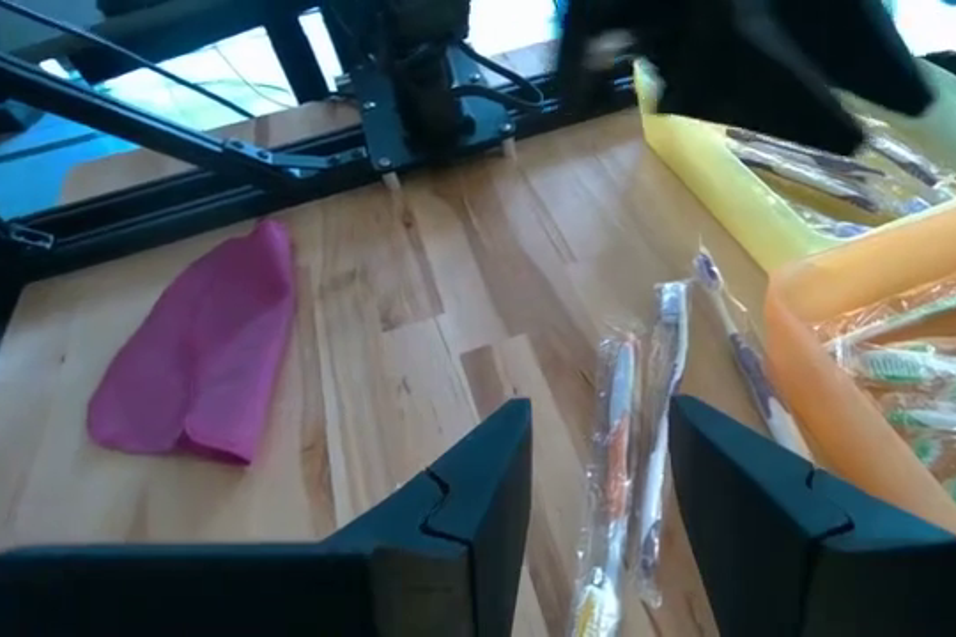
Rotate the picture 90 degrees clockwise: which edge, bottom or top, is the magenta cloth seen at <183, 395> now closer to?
Top.

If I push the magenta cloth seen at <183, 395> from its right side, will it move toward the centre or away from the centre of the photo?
Away from the centre.

